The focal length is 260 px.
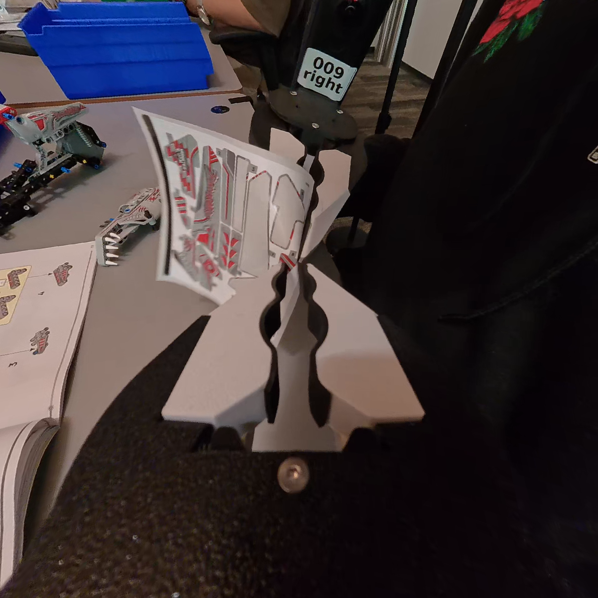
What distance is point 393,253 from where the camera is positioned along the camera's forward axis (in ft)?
0.73

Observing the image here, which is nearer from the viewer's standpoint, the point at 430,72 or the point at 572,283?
the point at 572,283

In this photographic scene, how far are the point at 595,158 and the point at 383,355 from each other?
0.14 metres

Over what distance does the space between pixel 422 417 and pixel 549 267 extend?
0.387ft

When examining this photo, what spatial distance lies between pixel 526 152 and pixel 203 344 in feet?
0.62

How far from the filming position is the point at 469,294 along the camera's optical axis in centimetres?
16.7

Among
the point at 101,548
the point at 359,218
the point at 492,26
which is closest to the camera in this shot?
the point at 101,548

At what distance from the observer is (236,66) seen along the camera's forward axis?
916 millimetres

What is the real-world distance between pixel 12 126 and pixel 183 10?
0.57 m

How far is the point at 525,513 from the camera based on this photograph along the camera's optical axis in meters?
0.14

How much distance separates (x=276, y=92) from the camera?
0.20 m

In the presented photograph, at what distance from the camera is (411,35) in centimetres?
271.9

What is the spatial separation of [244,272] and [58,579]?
0.13 m

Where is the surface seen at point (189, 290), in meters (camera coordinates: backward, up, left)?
(-0.264, 0.009, 0.111)

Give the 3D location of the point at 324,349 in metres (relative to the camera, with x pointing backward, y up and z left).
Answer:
(-0.083, -0.016, -0.008)

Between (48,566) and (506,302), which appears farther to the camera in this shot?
(506,302)

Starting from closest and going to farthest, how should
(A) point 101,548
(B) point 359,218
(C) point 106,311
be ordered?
(A) point 101,548
(C) point 106,311
(B) point 359,218

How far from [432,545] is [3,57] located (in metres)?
1.11

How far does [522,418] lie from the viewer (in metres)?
0.14

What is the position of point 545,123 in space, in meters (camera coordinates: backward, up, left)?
(-0.135, 0.090, -0.126)

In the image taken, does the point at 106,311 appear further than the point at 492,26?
Yes

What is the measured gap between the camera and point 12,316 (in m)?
0.24

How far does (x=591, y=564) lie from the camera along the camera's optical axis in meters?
0.12
